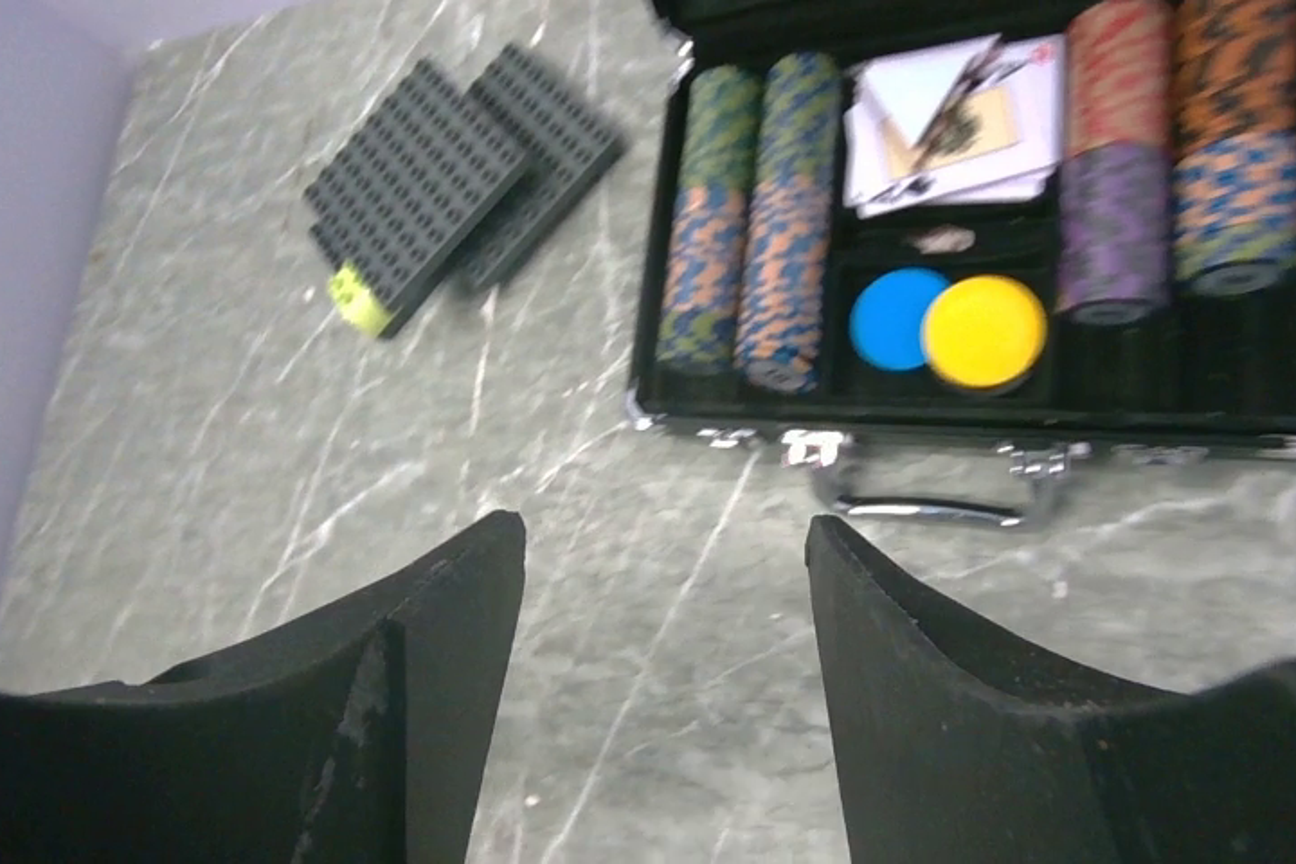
(1) Estimate the yellow disc at x=983, y=323's real width, not how big it looks in the image.
Options: 0.5 inches | 2.0 inches | 1.0 inches | 4.1 inches
Solution: 2.0 inches
(2) Estimate how far from the lens the blue disc at x=893, y=305 is.
Options: 60.1 inches | 14.9 inches | 29.9 inches
Solution: 14.9 inches
